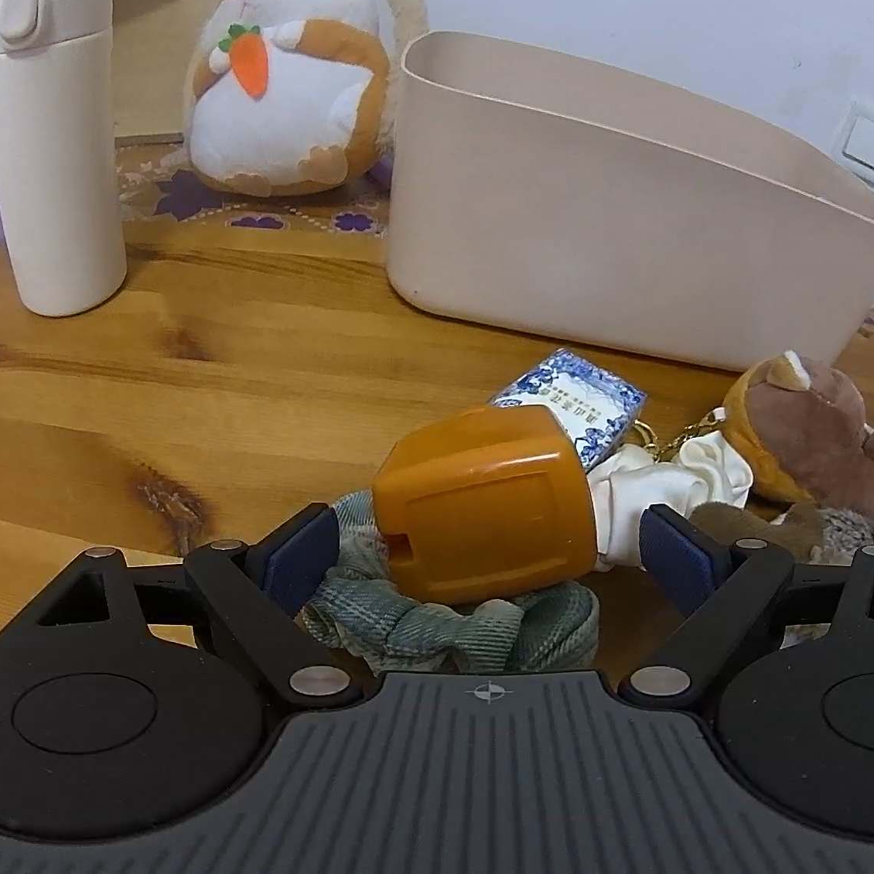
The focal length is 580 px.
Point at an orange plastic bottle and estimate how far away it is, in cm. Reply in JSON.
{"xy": [481, 502], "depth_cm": 12.5}
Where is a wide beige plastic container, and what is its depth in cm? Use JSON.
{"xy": [571, 198], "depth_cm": 23.4}
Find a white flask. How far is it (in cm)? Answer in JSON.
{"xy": [34, 177], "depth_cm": 18.1}
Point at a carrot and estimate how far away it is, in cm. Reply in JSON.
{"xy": [244, 44], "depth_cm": 27.4}
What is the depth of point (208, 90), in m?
0.289
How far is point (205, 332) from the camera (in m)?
0.248
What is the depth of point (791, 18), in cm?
43.6
